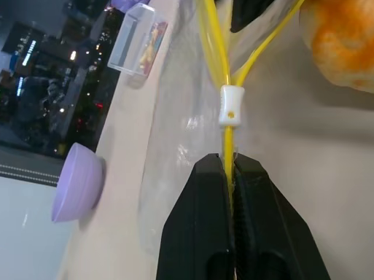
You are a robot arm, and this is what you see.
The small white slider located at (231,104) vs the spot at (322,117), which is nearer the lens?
small white slider located at (231,104)
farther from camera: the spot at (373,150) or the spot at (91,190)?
spot at (91,190)
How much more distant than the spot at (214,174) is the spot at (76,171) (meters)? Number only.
0.370
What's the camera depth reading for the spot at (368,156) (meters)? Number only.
0.112
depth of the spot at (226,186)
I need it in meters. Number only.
0.075
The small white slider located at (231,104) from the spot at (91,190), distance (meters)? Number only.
0.408
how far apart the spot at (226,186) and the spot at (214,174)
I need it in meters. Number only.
0.005
